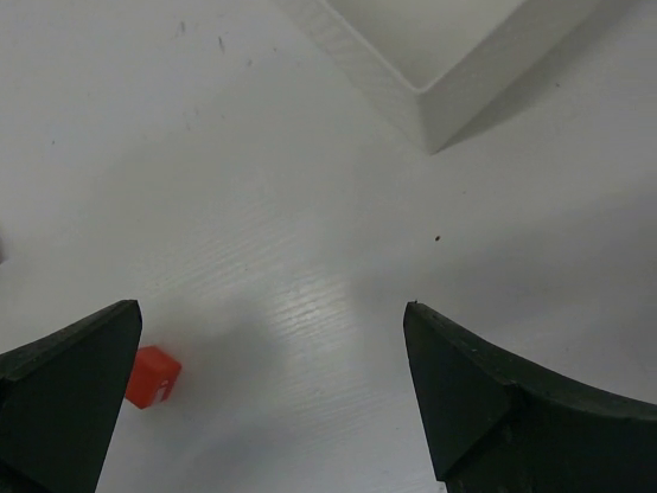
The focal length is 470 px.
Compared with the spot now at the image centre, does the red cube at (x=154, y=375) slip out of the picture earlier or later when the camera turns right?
earlier
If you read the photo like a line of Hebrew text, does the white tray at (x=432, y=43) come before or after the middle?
before
